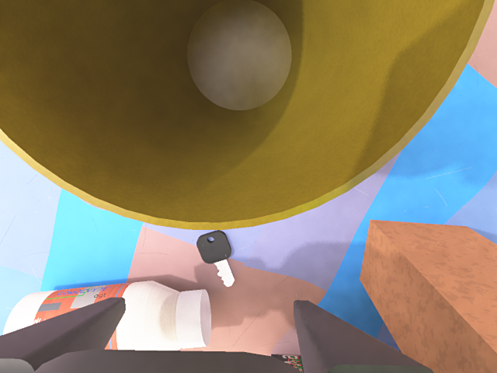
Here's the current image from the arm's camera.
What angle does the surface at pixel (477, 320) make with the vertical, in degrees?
0°

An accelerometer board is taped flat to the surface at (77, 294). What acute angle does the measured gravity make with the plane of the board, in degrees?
2°

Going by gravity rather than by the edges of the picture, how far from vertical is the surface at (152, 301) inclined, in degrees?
21°

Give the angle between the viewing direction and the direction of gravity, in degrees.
15°

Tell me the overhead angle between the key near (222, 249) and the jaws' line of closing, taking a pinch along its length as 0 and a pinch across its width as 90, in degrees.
71°

